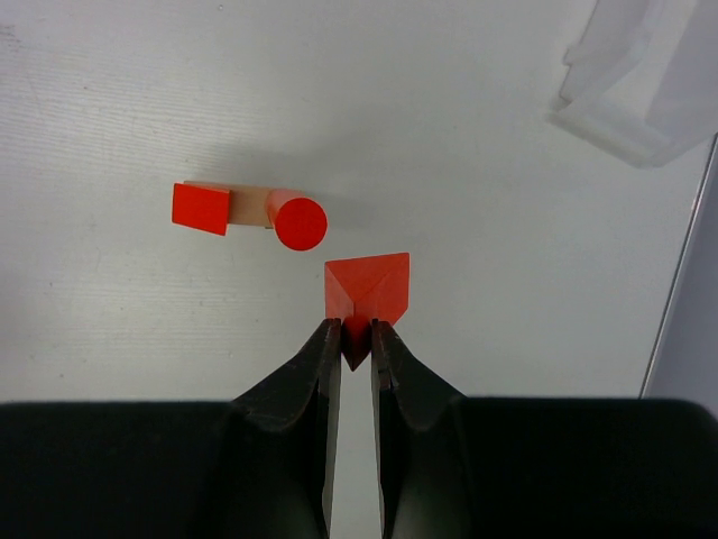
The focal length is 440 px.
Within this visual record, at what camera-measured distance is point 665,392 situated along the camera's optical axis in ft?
1.705

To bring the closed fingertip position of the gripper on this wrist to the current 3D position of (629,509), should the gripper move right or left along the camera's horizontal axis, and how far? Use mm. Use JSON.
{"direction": "right", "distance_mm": 18}

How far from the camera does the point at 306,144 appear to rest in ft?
1.143

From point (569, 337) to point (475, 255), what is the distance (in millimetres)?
150

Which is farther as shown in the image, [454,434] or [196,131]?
[196,131]

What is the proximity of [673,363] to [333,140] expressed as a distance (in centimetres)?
47.2

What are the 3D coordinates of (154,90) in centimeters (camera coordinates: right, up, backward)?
(-14.4, 12.7, -31.3)

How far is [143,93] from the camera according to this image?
0.312m

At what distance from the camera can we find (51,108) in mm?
300

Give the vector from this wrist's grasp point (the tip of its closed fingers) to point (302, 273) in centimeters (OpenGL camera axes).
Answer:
(-4.4, 1.6, -22.3)

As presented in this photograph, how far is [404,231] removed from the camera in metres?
0.386

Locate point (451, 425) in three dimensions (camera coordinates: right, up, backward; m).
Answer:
(0.008, -0.013, -0.035)

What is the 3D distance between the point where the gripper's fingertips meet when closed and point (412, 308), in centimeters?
26.3

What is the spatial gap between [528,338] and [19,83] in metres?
0.472

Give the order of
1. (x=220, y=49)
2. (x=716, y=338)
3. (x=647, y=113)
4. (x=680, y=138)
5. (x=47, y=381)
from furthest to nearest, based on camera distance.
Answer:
(x=716, y=338) → (x=647, y=113) → (x=680, y=138) → (x=47, y=381) → (x=220, y=49)

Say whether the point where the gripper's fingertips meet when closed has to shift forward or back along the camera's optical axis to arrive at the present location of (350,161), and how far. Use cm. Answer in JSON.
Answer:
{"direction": "forward", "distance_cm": 21.1}

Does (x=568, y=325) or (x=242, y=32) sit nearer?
(x=242, y=32)

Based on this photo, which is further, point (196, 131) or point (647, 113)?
point (647, 113)

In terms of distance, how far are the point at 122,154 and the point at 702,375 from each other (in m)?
0.621

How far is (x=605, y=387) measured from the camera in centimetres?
49.0

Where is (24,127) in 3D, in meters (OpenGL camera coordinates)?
(-0.227, 0.096, -0.299)

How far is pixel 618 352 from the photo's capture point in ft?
1.584

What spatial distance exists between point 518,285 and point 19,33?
1.442 ft

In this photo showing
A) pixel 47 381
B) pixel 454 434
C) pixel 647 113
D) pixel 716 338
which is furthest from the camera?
pixel 716 338

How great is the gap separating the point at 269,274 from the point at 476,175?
0.199m

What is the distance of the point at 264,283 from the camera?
366 millimetres

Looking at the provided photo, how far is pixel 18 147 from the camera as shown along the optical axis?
30.1 cm
